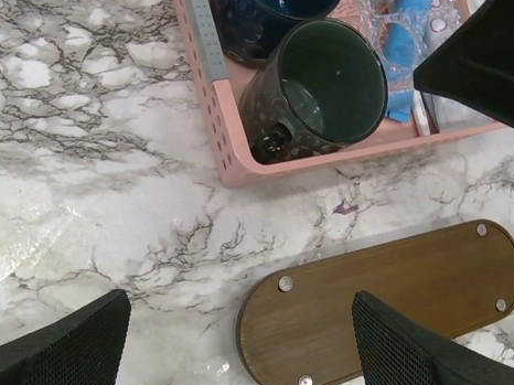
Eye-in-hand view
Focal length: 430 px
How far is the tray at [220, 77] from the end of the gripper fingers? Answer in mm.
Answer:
178 mm
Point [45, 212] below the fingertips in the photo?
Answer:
no
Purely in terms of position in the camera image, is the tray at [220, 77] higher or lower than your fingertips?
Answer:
higher
